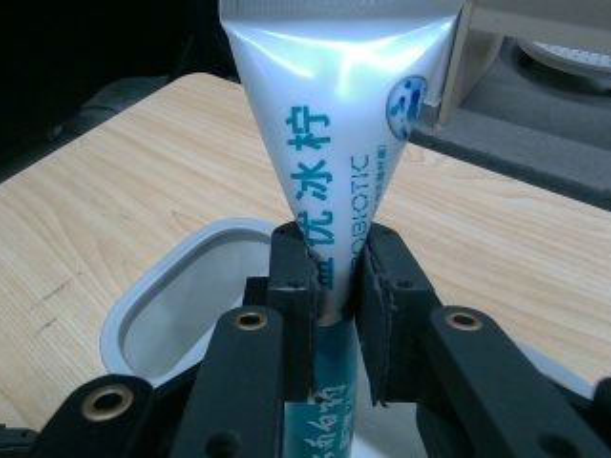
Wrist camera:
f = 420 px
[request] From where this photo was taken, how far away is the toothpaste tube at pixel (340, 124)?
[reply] 0.075 m
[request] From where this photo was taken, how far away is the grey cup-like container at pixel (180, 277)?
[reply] 0.162 m
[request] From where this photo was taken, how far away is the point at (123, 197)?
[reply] 0.346 m
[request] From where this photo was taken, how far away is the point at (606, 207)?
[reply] 1.121 m
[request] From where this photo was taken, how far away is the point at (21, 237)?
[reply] 0.318 m
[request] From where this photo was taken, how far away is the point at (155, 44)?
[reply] 1.479 m
